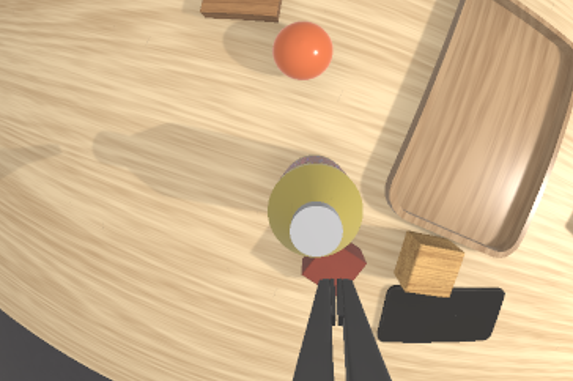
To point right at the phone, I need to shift 5 inches right and 8 inches down.
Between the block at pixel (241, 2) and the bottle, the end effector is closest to the bottle.
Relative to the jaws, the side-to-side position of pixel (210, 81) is 5 inches left.
